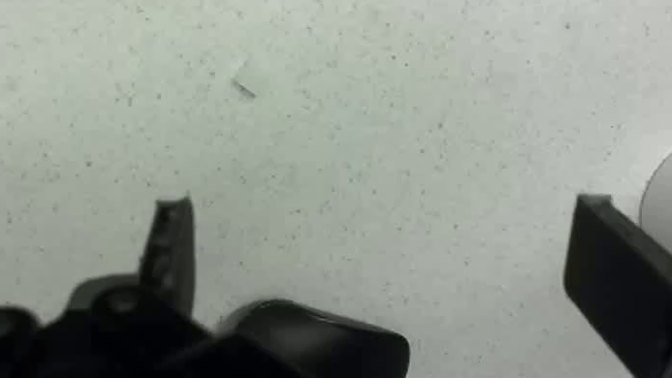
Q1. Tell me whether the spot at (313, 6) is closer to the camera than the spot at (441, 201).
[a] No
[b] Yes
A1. [b]

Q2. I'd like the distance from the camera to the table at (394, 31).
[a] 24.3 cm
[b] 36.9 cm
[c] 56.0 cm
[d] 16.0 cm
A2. [b]

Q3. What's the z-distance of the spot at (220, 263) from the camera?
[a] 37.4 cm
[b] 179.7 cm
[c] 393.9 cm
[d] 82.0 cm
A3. [a]

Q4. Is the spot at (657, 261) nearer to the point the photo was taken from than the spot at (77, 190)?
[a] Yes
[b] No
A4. [a]

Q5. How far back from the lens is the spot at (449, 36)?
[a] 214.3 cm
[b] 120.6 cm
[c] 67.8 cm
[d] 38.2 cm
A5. [d]

